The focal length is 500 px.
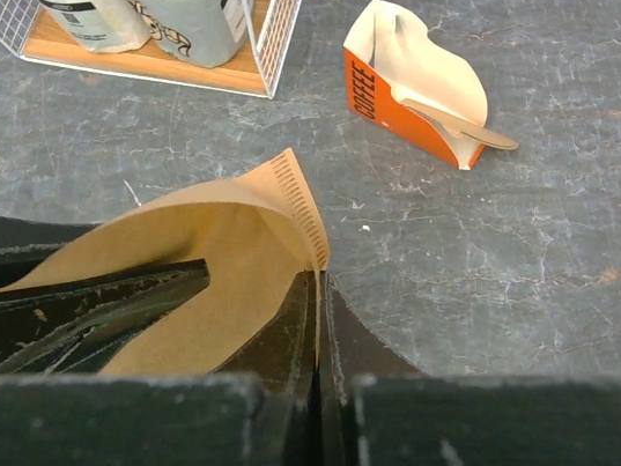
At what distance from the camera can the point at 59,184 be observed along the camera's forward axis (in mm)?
530

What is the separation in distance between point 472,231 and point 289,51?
0.906 ft

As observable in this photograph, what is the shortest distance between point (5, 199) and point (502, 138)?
514 millimetres

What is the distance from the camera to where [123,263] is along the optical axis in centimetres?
12.9

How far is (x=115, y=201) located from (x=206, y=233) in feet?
1.358

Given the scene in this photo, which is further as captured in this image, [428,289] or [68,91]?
[68,91]

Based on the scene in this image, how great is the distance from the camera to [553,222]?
0.472 metres

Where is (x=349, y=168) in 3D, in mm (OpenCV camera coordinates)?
(40, -66, 505)

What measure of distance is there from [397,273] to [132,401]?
451 millimetres

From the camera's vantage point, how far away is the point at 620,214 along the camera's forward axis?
468 millimetres

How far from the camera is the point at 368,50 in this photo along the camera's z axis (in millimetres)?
401

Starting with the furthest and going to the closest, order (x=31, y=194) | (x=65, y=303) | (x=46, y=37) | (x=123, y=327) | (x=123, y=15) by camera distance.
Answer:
(x=46, y=37)
(x=31, y=194)
(x=123, y=15)
(x=123, y=327)
(x=65, y=303)

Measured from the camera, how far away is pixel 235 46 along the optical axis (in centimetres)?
52.1

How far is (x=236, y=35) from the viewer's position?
0.511 m

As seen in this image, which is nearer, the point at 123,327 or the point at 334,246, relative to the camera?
the point at 123,327

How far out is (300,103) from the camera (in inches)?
20.81

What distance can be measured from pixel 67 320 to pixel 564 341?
44.5 cm

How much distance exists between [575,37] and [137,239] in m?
0.552

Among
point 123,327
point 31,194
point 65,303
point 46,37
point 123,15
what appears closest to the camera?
point 65,303

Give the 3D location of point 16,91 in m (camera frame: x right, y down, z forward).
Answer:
(-0.331, -0.159, 0.565)

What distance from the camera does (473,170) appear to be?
1.615 ft

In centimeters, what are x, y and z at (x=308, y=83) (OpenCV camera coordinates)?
(-0.2, -16.0, 53.4)

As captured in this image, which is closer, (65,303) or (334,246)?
(65,303)
